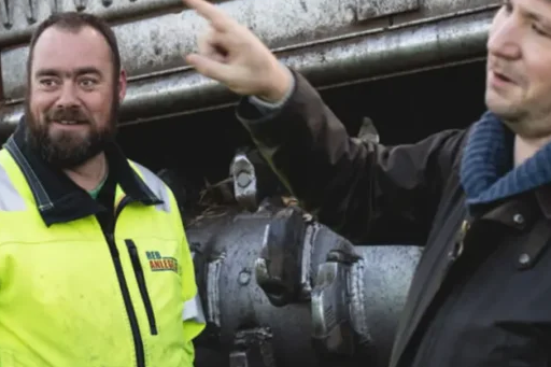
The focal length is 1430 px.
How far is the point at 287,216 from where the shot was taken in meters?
3.09

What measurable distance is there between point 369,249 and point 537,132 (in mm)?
1125

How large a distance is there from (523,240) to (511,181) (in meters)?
0.08

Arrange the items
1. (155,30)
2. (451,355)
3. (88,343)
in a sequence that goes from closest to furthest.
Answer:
(451,355), (88,343), (155,30)

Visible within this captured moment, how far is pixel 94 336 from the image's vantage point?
2.72m

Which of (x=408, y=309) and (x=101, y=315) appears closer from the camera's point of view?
(x=408, y=309)

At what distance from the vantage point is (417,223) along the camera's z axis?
2.27 meters

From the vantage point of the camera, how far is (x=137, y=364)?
2.76 m

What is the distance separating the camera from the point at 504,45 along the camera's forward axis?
1.94 m

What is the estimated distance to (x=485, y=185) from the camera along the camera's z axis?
194cm

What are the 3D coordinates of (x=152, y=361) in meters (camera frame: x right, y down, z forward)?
(-0.24, 0.35, 2.79)

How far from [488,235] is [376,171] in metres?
0.39

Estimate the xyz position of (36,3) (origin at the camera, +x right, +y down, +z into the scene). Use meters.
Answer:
(-0.60, -0.45, 3.53)

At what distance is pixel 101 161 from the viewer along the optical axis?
296cm

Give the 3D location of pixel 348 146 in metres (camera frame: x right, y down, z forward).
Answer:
(0.11, -0.06, 2.23)

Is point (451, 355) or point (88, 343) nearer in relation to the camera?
point (451, 355)

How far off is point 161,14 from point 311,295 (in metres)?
0.80

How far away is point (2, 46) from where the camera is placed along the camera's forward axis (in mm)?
3646

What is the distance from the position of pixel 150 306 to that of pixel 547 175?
1.16m

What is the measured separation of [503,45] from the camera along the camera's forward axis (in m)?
1.94

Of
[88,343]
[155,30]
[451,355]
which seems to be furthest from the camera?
[155,30]

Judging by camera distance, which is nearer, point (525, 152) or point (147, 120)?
point (525, 152)

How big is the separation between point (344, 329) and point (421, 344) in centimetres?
102
